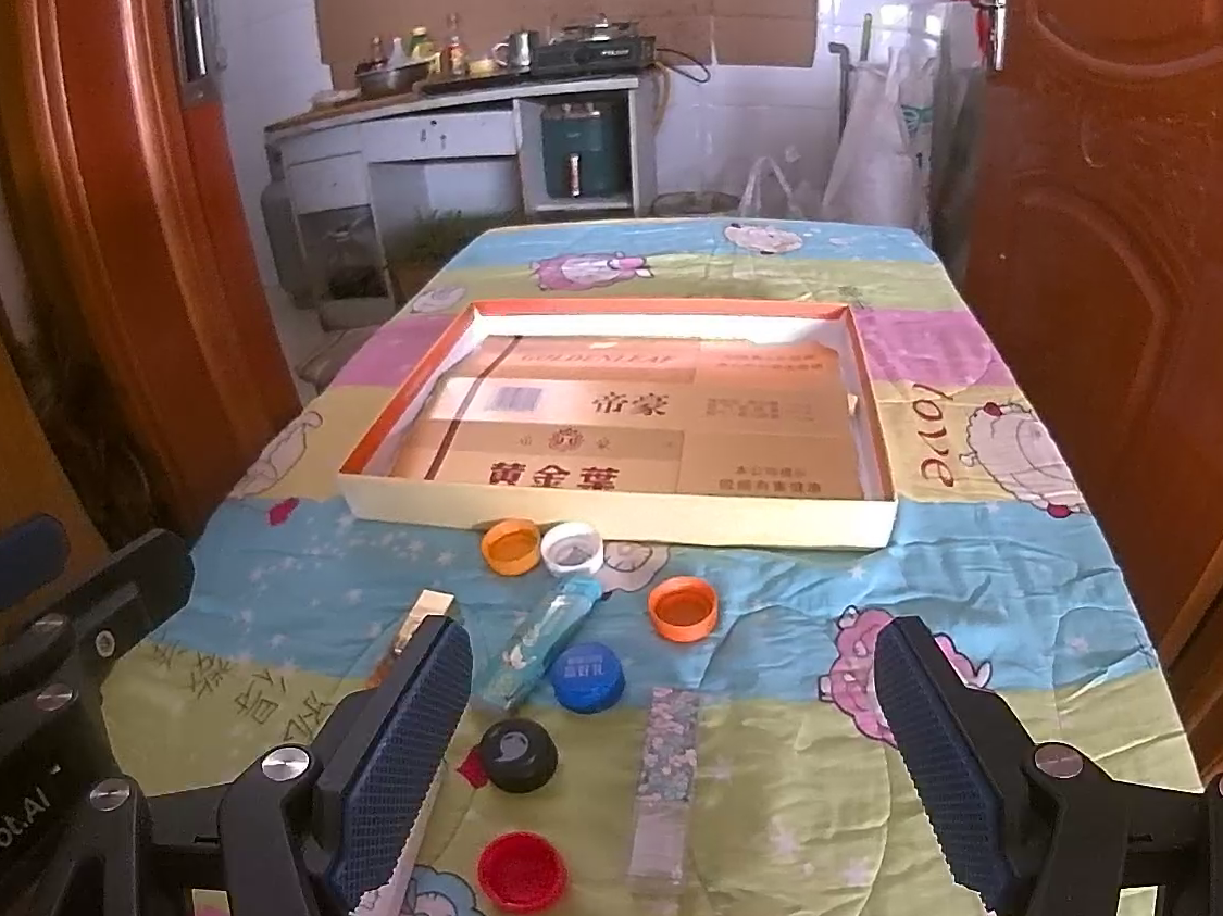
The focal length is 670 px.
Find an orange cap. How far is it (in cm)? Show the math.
Location: (683, 609)
Opposite edges: (647, 610), (719, 610)
Apparent span = 719 - 647 = 72 px
Actual span ≈ 3.3 cm
Distance = focal length * actual span / apparent span = 670 * 3.3 / 72 = 30.7 cm
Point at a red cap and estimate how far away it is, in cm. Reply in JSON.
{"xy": [523, 869], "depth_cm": 19.8}
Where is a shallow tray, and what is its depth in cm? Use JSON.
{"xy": [621, 514], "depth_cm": 33.2}
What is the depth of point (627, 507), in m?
0.33
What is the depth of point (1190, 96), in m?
0.45
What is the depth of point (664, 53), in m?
1.92
